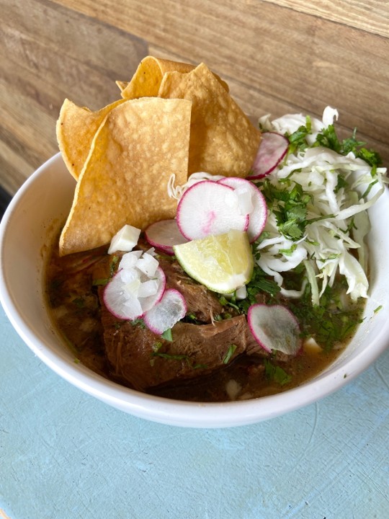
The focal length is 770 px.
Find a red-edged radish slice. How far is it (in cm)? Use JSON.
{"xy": [209, 211], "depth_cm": 37.4}
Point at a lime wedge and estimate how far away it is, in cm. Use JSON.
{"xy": [217, 260], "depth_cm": 35.3}
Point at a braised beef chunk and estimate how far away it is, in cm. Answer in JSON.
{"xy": [169, 355], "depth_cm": 35.0}
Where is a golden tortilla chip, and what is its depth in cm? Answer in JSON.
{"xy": [129, 172], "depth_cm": 37.7}
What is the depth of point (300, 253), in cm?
37.3
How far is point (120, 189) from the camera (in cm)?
37.7
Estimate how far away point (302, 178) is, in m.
0.392
